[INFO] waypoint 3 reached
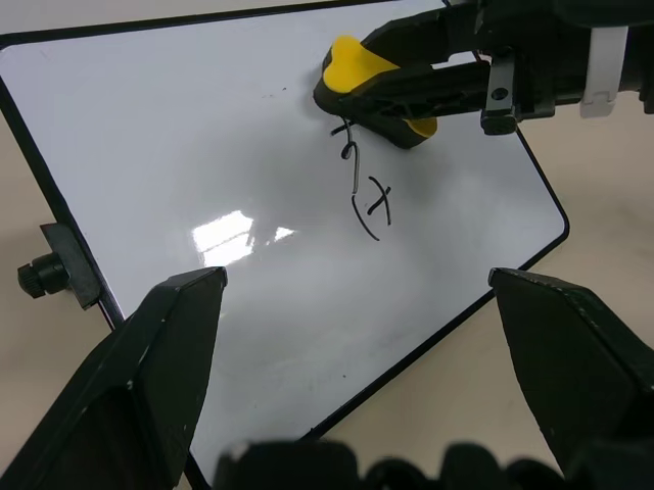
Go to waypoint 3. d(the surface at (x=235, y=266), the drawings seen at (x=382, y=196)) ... 83 millimeters
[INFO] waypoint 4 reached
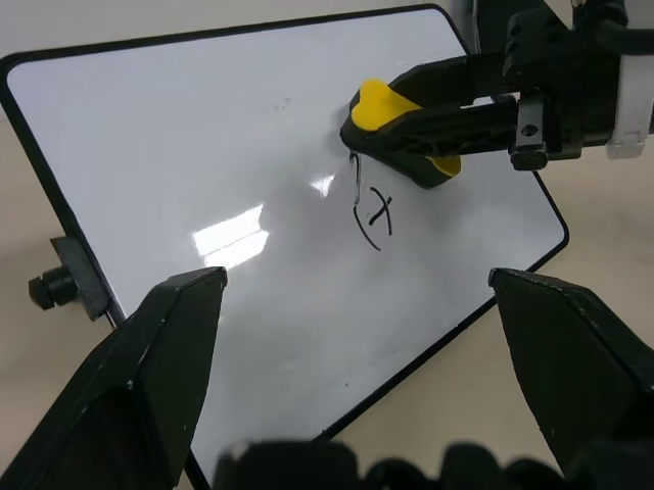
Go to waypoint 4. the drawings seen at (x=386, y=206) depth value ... 207 millimeters
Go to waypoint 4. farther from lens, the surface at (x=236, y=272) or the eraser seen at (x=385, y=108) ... the eraser seen at (x=385, y=108)
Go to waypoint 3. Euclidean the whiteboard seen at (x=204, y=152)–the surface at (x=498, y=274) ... 124 millimeters
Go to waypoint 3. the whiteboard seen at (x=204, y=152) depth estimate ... 168 millimeters
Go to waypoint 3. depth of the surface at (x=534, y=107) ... 162 millimeters
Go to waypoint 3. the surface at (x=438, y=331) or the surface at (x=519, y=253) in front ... the surface at (x=438, y=331)
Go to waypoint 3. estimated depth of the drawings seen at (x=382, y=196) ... 203 millimeters
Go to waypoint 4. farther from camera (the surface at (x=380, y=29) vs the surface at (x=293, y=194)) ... the surface at (x=380, y=29)
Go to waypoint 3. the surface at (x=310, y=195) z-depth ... 185 millimeters
